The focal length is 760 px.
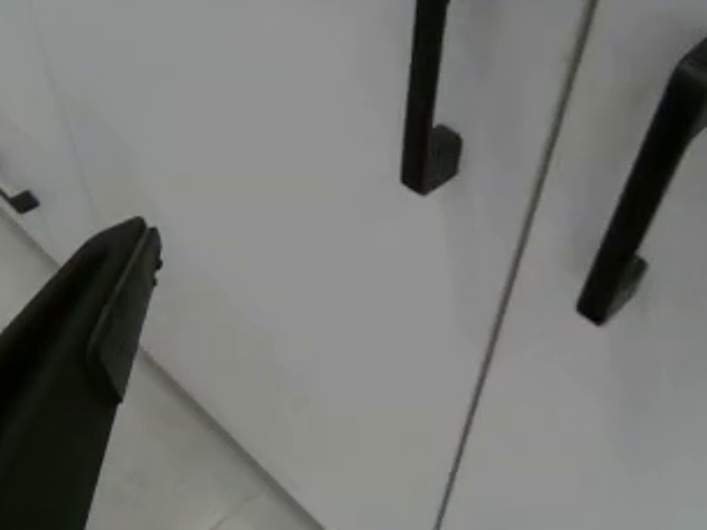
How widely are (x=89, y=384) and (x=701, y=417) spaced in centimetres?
22.8

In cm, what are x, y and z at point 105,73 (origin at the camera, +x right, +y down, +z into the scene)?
(-15.8, -12.2, 49.5)

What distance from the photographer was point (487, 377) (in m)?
0.352

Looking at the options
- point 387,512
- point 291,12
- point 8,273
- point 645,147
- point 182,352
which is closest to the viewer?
point 645,147

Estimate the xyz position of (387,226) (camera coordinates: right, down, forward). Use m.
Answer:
(0.015, -0.017, 0.344)

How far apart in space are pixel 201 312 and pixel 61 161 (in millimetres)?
198

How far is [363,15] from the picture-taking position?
0.919 ft

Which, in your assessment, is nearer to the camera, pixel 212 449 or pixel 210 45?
pixel 210 45

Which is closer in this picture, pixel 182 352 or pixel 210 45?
pixel 210 45

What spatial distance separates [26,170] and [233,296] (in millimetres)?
383

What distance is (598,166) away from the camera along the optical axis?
9.35 inches

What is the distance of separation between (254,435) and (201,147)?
1.103 feet

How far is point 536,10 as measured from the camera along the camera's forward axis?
0.224 metres

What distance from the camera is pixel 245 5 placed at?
1.096ft

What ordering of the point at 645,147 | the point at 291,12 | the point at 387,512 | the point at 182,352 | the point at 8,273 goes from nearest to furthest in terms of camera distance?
the point at 645,147, the point at 291,12, the point at 387,512, the point at 182,352, the point at 8,273

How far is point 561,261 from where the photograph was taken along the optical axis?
0.273 meters

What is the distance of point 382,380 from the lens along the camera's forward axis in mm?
434

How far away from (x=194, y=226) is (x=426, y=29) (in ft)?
1.056

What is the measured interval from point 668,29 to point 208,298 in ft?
1.454

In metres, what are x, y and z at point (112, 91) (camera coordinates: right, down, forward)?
(-0.157, -0.113, 0.505)

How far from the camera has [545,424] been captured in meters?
0.336

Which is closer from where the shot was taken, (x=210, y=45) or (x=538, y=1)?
(x=538, y=1)

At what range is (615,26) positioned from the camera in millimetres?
209
